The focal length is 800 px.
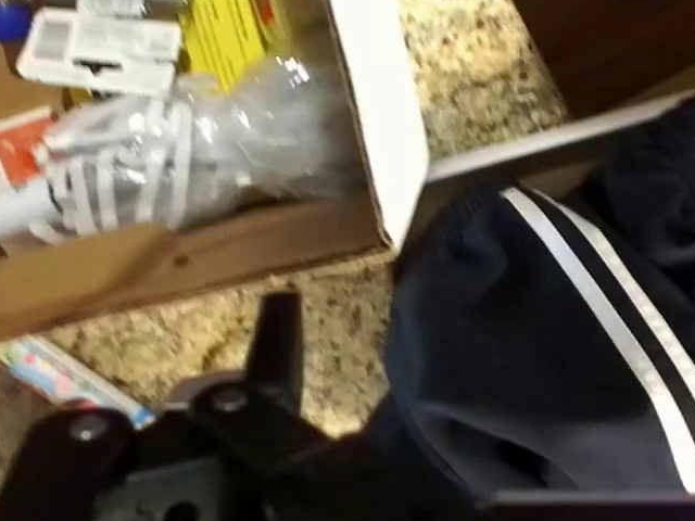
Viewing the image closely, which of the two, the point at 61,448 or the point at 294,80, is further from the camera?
the point at 294,80

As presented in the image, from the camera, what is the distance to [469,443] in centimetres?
39.7

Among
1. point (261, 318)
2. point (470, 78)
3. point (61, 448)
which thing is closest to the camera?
point (61, 448)

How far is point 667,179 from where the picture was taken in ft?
1.369

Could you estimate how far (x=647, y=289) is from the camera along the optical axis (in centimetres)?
39.5

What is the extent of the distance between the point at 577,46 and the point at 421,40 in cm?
87.2

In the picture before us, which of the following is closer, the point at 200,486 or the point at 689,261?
the point at 200,486

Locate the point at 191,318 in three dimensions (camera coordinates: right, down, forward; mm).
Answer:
(-117, 44, 604)

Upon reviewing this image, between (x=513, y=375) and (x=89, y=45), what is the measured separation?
1.011ft

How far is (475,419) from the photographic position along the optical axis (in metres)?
0.388

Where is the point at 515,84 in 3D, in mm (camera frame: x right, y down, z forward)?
(108, -114, 508)

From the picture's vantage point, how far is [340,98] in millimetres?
425

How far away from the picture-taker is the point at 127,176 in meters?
0.445

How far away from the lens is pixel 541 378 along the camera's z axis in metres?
0.389

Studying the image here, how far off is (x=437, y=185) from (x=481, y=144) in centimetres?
5.0

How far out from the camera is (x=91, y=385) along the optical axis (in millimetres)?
610

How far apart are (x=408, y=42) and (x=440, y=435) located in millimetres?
256
